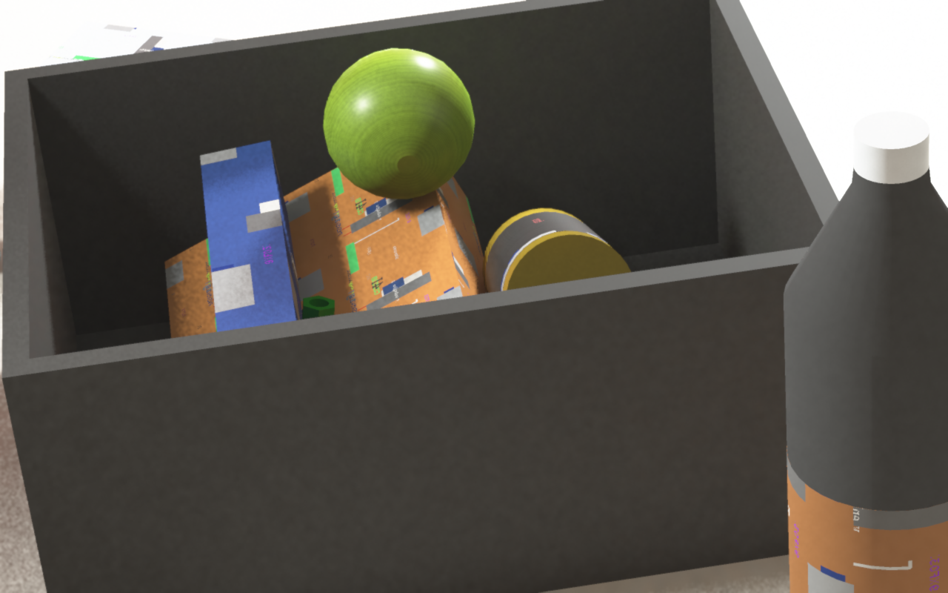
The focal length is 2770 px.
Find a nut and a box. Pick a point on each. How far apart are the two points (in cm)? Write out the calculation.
Nut: at (317, 307), depth ~ 140.0 cm
Box: at (249, 239), depth ~ 140.8 cm
Offset in the image plane ~ 4.9 cm
Depth offset = 140.8 - 140.0 = 0.8 cm
Distance = sqrt(offset in the image plane**2 + depth offset**2) = sqrt(4.9**2 + 0.8**2) = 5.0 cm
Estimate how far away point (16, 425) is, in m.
1.27
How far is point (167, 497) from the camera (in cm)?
130.2
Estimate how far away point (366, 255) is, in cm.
144.4
